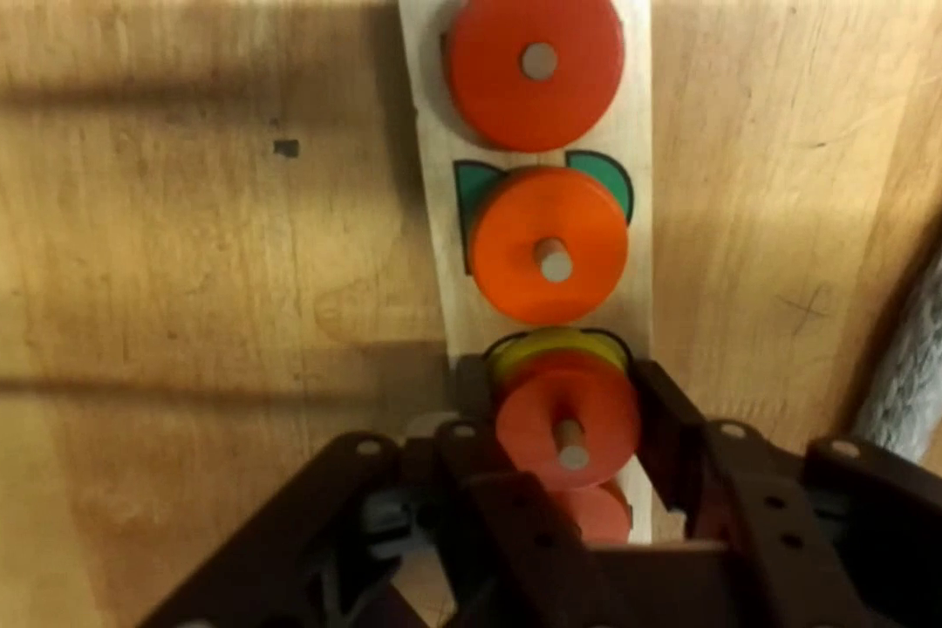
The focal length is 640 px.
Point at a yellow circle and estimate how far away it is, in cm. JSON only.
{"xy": [556, 342], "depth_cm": 15.4}
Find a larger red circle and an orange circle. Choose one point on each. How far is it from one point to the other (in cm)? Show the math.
Larger red circle: pixel (494, 96), depth: about 12.6 cm
Orange circle: pixel (591, 208), depth: about 13.5 cm
Offset in the image plane: about 3.0 cm
Depth offset = 13.5 - 12.6 = 0.9 cm
Straight-line distance = sqrt(offset in the image plane^2 + depth offset^2) = sqrt(3.0^2 + 0.9^2) = 3.1 cm
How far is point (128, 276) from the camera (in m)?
0.173
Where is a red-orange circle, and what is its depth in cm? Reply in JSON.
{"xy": [525, 435], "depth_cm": 14.9}
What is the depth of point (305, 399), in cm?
18.6
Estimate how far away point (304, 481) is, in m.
0.108
